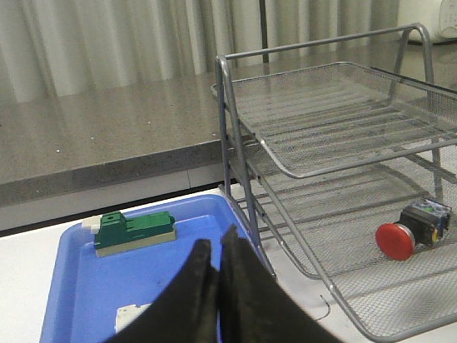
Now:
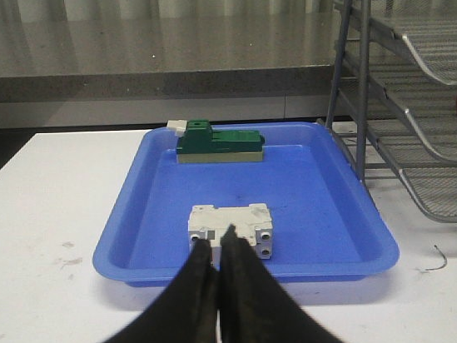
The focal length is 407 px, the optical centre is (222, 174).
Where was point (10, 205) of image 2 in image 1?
out of view
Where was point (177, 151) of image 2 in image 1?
[96, 246]
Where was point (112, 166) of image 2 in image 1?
[34, 272]
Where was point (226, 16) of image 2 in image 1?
[122, 87]
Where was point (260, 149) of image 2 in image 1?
[171, 229]
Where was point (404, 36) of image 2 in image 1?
[262, 140]
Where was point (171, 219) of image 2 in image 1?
[99, 321]
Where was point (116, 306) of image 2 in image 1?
out of view
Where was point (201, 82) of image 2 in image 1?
[108, 171]
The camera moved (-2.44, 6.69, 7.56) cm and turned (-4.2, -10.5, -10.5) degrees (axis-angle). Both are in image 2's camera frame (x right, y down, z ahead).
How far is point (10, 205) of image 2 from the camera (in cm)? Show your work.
Match in image 1: out of view, so can't triangulate
Depth ~ 48.5 cm
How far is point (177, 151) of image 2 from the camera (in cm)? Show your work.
Match in image 1: (96, 246)
Lens distortion: small
Without the rotation = (96, 246) rotated by (4.2, 10.5, 10.5) degrees = (167, 197)
Shift in y = 197 - 151 = 46 px
Pixels from centre = 197 - 174 = 23 px
Depth = (focal length * move down - pixels from centre * move ahead) / shift = (407 * 6.69 - 23 * 7.56) / 46 = (2722.83 - 173.88) / 46 = 2548.95 / 46 = 55.4 cm
